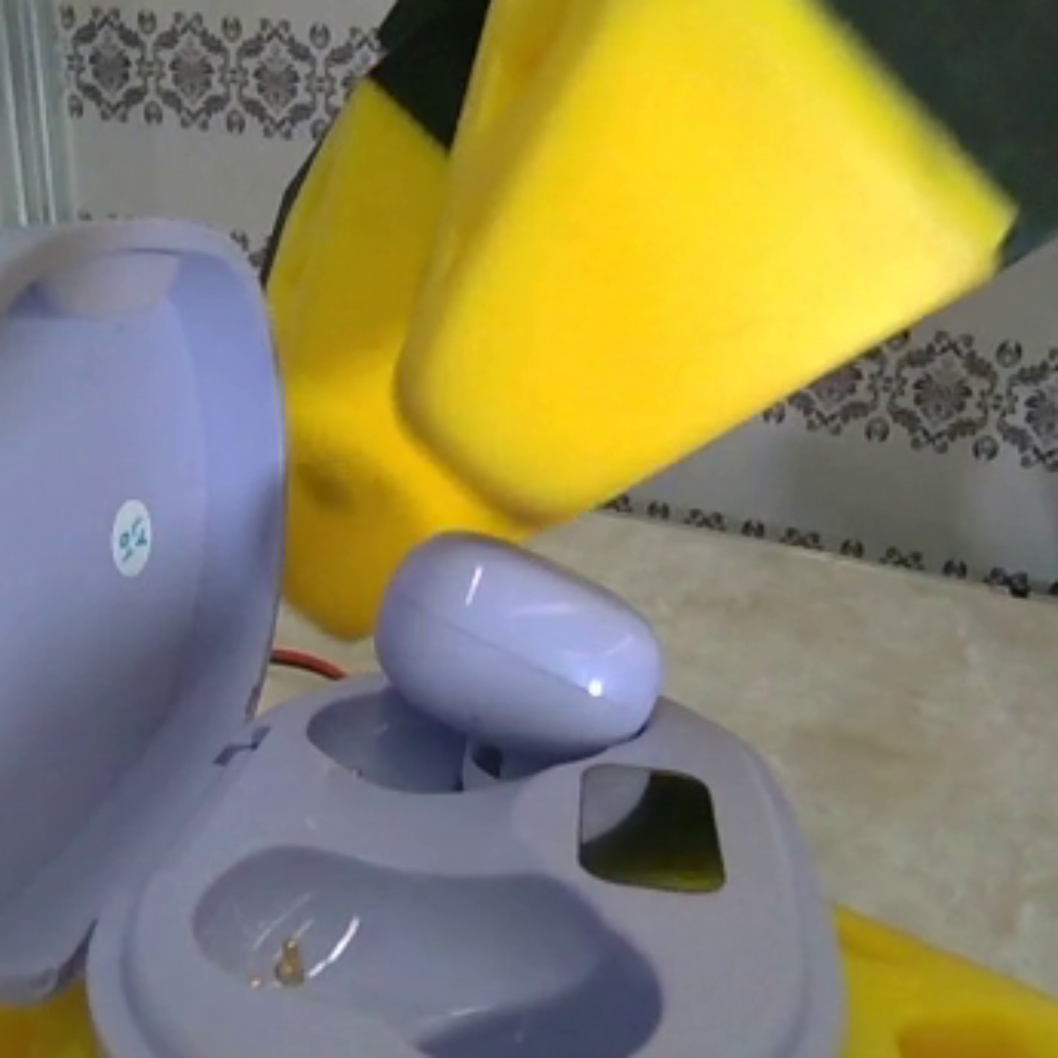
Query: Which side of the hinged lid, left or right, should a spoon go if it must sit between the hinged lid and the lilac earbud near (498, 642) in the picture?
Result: right
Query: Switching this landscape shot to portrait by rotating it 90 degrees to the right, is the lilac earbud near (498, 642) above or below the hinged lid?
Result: below
